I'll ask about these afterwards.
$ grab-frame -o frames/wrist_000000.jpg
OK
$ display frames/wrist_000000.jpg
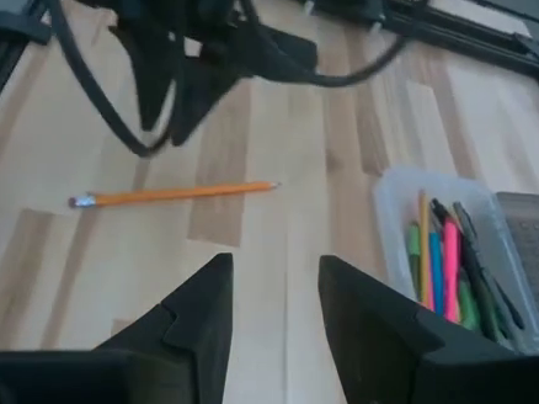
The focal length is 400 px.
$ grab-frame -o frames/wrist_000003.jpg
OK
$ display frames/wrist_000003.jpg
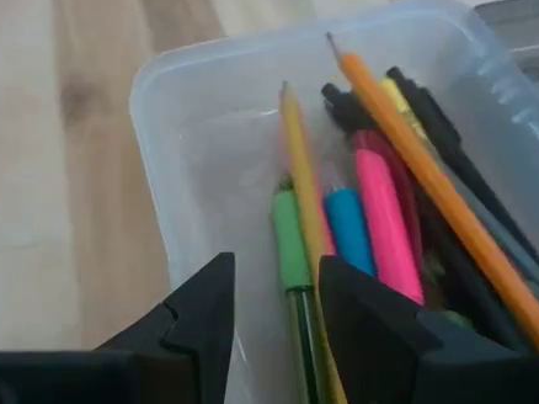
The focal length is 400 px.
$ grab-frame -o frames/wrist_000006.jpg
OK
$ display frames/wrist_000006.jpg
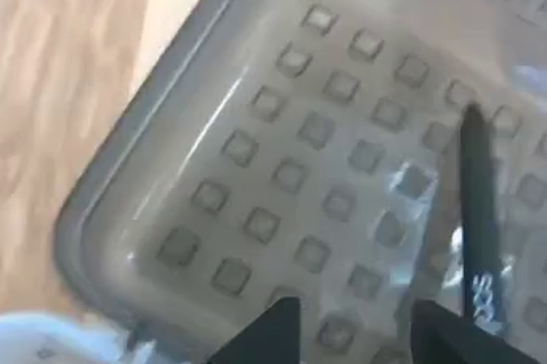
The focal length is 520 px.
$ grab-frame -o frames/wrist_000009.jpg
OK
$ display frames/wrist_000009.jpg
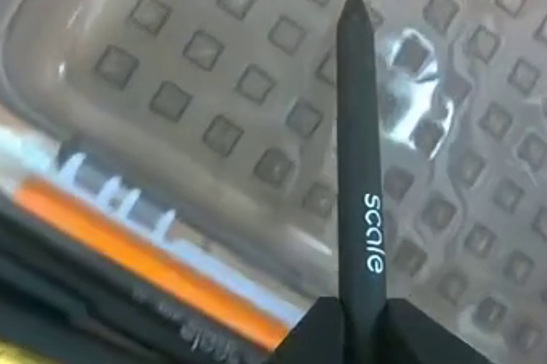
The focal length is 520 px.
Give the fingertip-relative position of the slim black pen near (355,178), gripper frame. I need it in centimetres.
left by 0.1 centimeters, up by 2.9 centimeters and forward by 0.5 centimeters
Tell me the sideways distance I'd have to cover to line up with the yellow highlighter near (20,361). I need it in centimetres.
left by 8.1 centimeters
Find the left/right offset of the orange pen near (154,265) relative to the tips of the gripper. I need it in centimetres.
left by 5.1 centimeters
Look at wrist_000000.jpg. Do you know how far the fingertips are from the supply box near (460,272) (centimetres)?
33.5 centimeters
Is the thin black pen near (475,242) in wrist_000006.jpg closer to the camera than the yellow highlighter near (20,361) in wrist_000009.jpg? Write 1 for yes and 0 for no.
0
